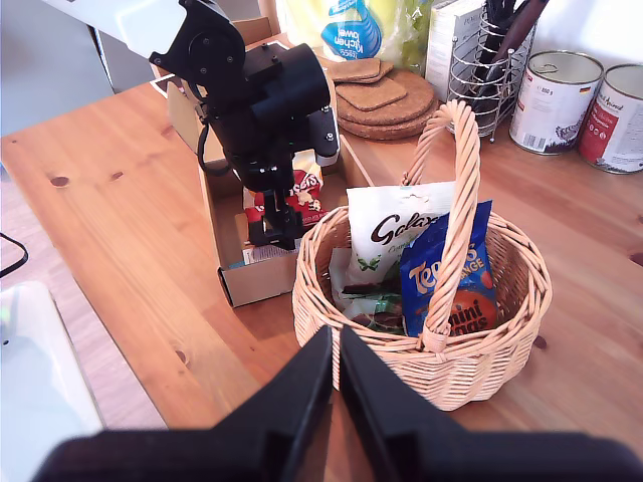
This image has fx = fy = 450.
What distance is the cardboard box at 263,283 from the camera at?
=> 50 centimetres
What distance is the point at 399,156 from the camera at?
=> 71 centimetres
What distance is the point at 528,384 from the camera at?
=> 44 centimetres
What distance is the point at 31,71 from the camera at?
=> 140 centimetres
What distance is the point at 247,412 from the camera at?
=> 8 centimetres
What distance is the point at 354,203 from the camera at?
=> 36 centimetres
